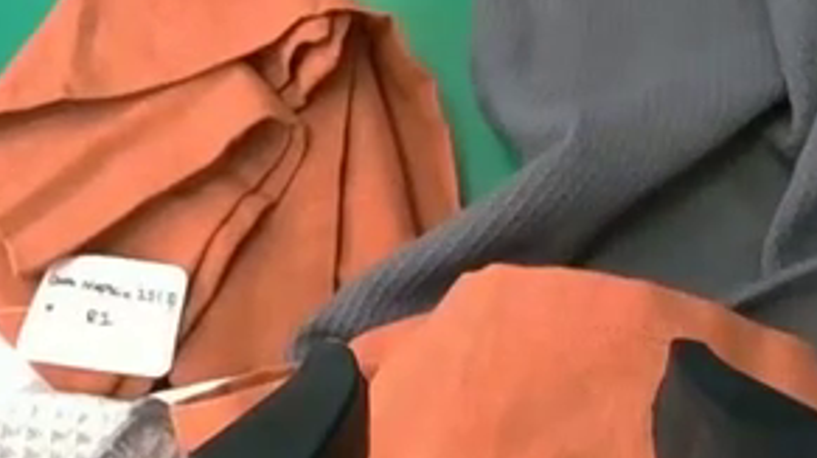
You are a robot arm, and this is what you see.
width of the white tag at 99,324?

5 centimeters

Give the depth of the orange cloth at 206,127 relative to the camera.

29 centimeters

Checking: how far is the orange cloth at 206,127 from the white tag at 99,324?

7 centimeters

Camera distance of the white tag at 99,324?

28 centimeters

